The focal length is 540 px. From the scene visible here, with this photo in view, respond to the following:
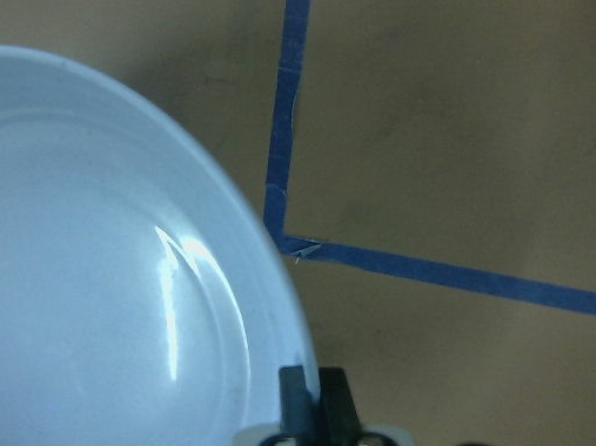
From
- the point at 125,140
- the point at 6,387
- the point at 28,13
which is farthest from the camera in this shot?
the point at 28,13

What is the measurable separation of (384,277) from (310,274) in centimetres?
3.3

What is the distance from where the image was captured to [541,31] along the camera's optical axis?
20.3cm

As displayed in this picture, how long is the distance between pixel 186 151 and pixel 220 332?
61 millimetres

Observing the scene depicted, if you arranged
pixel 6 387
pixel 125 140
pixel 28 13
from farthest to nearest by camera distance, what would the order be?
1. pixel 28 13
2. pixel 6 387
3. pixel 125 140

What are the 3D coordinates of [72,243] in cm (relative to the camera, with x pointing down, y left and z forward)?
(0.7, 8.0, 18.9)

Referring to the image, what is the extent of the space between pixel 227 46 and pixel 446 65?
0.090 m

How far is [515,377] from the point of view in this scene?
242 millimetres

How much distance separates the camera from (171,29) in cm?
23.0

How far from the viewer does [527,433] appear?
0.248 m

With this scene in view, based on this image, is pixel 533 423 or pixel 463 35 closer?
pixel 463 35

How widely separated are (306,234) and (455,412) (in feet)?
0.346

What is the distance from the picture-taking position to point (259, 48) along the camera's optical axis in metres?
0.225

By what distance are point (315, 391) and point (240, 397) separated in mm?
46

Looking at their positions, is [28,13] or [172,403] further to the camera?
[28,13]

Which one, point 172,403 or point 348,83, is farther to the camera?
point 348,83

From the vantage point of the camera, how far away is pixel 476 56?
21.0 centimetres

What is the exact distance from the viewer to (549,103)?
0.209 meters

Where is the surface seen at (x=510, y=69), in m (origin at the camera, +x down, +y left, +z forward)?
(-0.059, -0.081, 0.209)

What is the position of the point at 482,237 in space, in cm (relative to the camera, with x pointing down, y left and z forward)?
(0.6, -7.6, 22.8)

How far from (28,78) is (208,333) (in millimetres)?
100

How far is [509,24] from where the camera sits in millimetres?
205

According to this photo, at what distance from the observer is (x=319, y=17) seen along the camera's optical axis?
0.711ft
